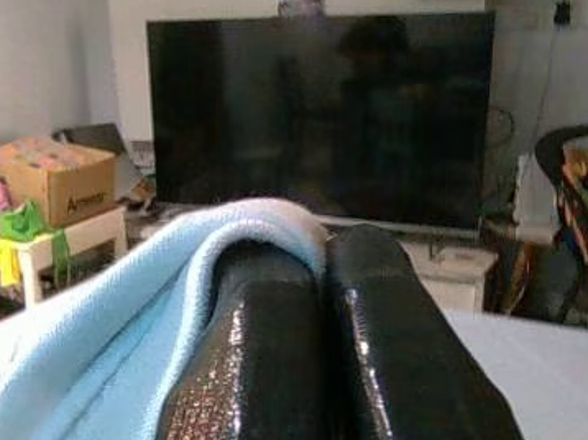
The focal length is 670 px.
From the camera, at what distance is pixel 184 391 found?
0.064 meters

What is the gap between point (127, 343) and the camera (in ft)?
0.313

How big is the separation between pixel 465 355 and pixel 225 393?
25 mm

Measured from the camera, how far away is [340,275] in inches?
3.28

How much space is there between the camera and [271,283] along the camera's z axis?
0.078 m

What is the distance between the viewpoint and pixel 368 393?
0.064 m

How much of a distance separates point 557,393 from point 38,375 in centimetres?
48.5

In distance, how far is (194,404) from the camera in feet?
0.202

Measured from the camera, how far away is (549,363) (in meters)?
0.548

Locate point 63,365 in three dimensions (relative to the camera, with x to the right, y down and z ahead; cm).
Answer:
(-3.4, 2.2, 9.7)

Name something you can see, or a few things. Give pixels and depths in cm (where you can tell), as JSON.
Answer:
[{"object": "cloth", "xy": [115, 391], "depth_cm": 9.3}, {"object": "TV", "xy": [319, 112]}]

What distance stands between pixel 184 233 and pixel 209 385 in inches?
1.38

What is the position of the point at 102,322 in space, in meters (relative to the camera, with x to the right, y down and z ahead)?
(-0.028, 0.015, 0.096)

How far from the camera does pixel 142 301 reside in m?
0.095
